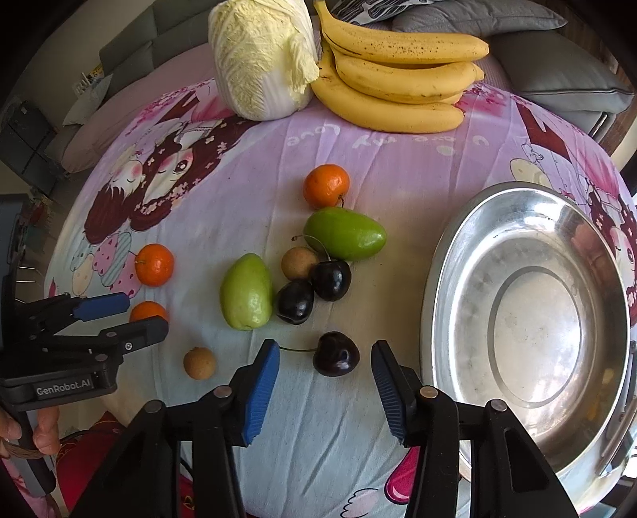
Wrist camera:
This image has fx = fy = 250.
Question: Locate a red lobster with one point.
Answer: no red lobster in view

Question: Find the steel dish and give the pixel.
Answer: column 450, row 279

Question: At what distance from the camera does the spot at pixel column 380, row 471 appear (centimetres)? Round it. Say it as you would aloud.
Answer: twelve centimetres

Question: Where along the depth axis is the spot at pixel column 116, row 290, counting from the camera (centimetres)? Round it. Say it as you would aloud.
Answer: twenty centimetres

